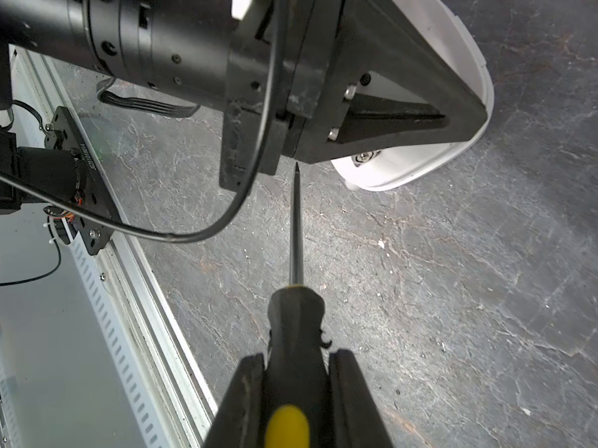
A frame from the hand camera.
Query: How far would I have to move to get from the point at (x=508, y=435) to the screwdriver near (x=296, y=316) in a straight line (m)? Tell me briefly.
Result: The point at (x=508, y=435) and the screwdriver near (x=296, y=316) are 0.174 m apart.
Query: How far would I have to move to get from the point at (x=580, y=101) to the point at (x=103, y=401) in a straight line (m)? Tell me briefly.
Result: The point at (x=580, y=101) and the point at (x=103, y=401) are 0.530 m apart.
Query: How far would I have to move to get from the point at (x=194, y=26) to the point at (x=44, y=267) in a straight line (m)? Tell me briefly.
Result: The point at (x=194, y=26) and the point at (x=44, y=267) are 0.540 m apart.
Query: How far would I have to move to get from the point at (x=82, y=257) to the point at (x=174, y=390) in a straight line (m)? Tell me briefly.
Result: The point at (x=82, y=257) and the point at (x=174, y=390) are 0.215 m apart.
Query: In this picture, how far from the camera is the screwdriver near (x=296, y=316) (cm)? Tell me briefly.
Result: The screwdriver near (x=296, y=316) is at a depth of 9.3 cm.
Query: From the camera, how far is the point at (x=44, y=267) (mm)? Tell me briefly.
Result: The depth of the point at (x=44, y=267) is 505 mm.
